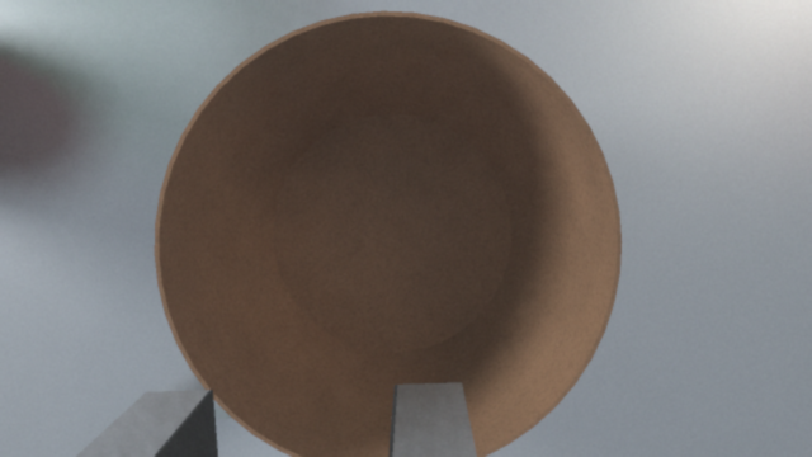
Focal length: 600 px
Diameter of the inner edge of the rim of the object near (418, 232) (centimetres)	14.5
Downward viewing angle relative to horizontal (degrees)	88
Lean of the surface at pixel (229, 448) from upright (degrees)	90
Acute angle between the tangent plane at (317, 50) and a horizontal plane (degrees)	86
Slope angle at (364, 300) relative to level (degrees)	0
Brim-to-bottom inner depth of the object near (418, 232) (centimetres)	8.4
